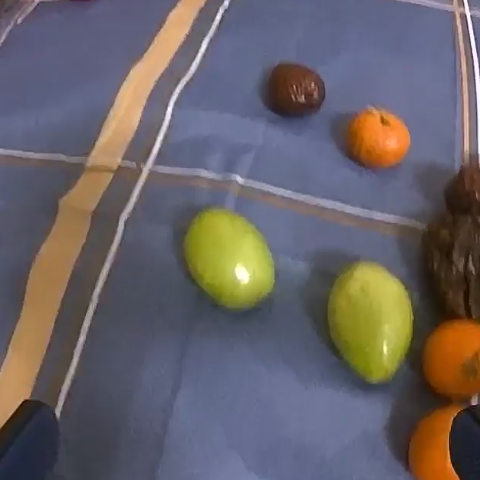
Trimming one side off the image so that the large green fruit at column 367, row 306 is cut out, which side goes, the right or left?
right
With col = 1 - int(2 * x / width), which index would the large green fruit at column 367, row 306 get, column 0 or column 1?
column 0
